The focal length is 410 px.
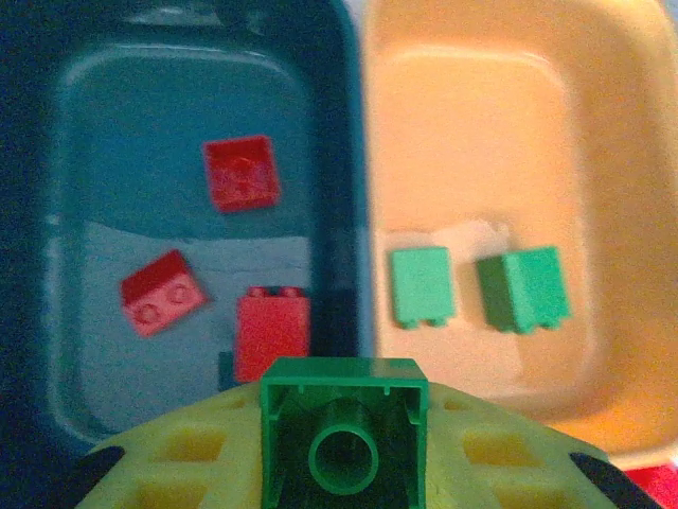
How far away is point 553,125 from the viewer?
258mm

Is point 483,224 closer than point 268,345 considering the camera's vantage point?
No

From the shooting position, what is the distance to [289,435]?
7.3cm

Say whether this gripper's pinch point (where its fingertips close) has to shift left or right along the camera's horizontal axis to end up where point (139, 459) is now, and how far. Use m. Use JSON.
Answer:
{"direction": "left", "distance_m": 0.031}

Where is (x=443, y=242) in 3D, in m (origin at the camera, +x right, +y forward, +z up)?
(0.061, 0.240, 0.007)

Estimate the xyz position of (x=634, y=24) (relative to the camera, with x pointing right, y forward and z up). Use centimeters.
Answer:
(15.6, 21.6, 12.1)

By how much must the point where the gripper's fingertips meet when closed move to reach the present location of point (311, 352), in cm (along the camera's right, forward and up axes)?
(-1.5, 12.3, -1.7)

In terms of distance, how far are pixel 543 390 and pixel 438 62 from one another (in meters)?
0.207

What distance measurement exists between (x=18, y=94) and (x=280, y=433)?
0.209 metres

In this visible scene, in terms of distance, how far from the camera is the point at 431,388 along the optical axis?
0.082m

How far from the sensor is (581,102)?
25.1cm

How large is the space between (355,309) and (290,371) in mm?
94

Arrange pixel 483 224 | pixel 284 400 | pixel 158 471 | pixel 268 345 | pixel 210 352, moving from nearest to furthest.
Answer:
pixel 158 471, pixel 284 400, pixel 268 345, pixel 210 352, pixel 483 224

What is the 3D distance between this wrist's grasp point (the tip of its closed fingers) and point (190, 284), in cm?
12.0

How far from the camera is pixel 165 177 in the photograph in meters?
0.219

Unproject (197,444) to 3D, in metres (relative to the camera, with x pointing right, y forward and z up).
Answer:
(-0.022, 0.065, -0.030)

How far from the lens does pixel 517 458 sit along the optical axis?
0.062 metres

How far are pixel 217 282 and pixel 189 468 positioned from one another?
0.166m

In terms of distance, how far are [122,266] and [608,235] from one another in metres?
0.271

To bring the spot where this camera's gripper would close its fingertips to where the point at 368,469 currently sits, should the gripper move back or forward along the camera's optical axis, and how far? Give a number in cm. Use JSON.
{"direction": "back", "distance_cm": 3.0}

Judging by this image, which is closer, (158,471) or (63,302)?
(158,471)

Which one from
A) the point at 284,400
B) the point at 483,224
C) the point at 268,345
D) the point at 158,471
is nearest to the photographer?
the point at 158,471

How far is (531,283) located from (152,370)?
19.8 cm

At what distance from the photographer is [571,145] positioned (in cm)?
25.6

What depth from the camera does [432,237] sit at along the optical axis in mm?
240

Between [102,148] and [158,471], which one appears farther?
[102,148]

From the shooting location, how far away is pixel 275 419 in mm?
72
